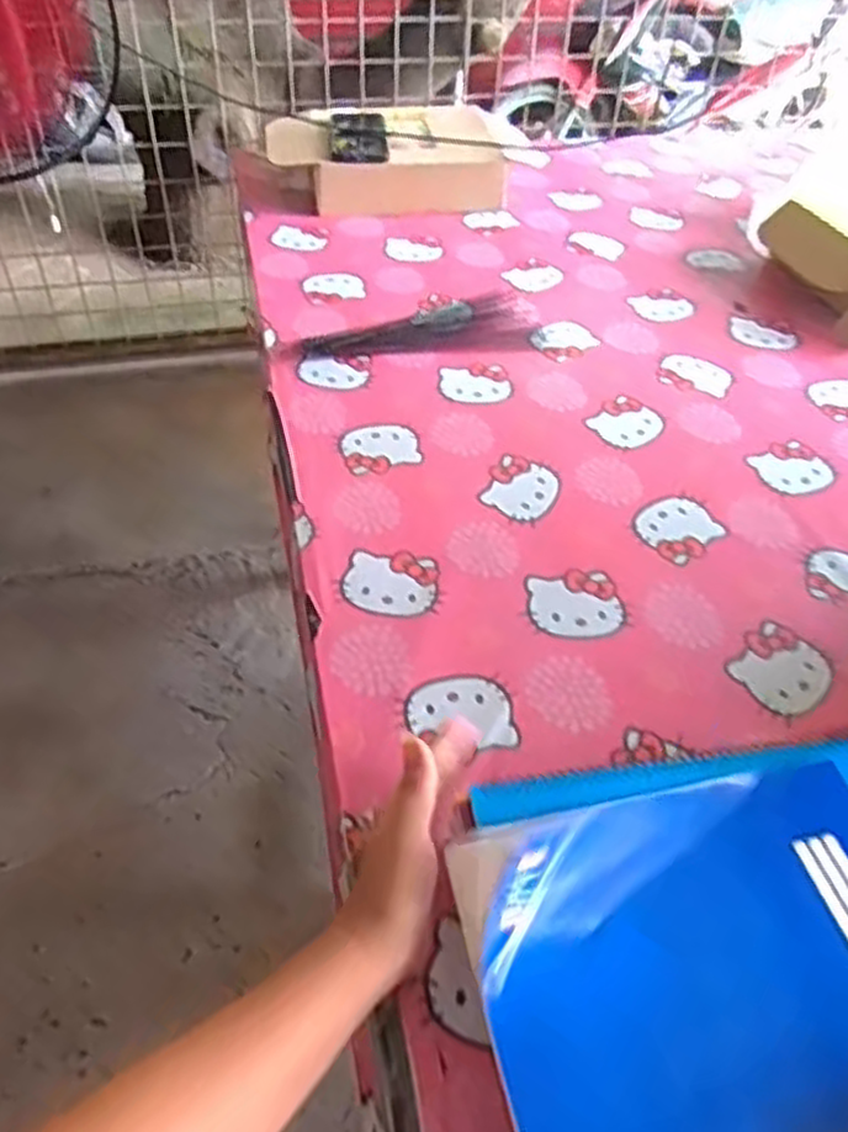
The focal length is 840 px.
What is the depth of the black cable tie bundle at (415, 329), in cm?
96.8
